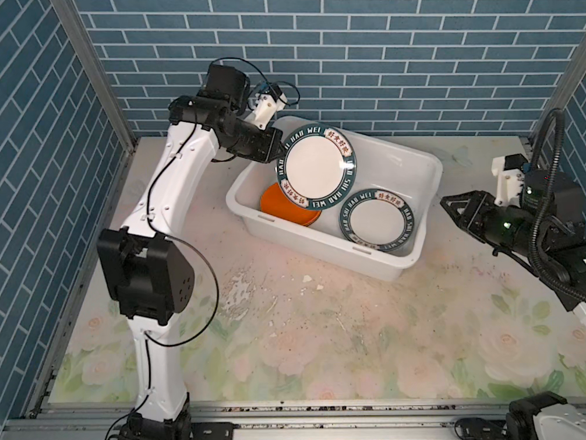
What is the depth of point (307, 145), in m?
0.883
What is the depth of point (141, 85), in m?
1.134
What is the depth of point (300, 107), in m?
1.186
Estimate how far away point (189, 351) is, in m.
0.860
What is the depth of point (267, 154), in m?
0.763
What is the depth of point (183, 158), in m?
0.579
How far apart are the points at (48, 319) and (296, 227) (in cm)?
55.3
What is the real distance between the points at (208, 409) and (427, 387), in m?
0.419
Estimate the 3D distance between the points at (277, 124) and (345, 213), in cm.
27.6
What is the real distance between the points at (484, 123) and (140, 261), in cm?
100.5
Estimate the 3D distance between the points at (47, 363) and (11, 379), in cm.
9.9
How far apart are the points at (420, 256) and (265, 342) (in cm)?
35.7
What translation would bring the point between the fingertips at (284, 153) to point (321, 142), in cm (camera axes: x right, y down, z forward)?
7.6, -2.5, 3.5
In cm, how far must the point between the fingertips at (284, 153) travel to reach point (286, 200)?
9.6
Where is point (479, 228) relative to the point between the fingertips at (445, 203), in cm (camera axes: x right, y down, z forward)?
2.2, 3.3, -9.6
